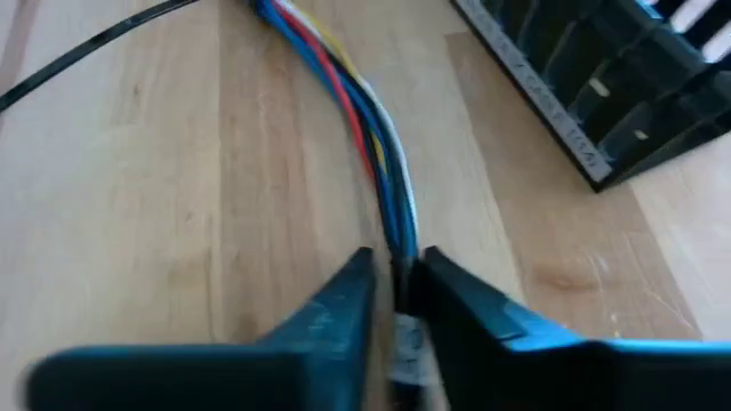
Please tell me the depth of the surface at (465, 316) as seen from the camera.
Answer:
2.8in
Where along the depth axis is the surface at (556, 296), counting from the camera?
Answer:
3.4in
Let me know the depth of the surface at (267, 174).
Answer:
3.9in
The surface at (617, 293) is how far from the camera?
Answer:
3.4in
Please give distance of the surface at (217, 186) from the surface at (267, 174).
Answer:
0.5in
How far into the scene is the surface at (241, 274), counting from the camera?
Answer:
3.6in
How far into the scene is the surface at (217, 186), counting from the camera?
Answer:
3.9in
Let me know the depth of the surface at (230, 238).
Answer:
3.7in
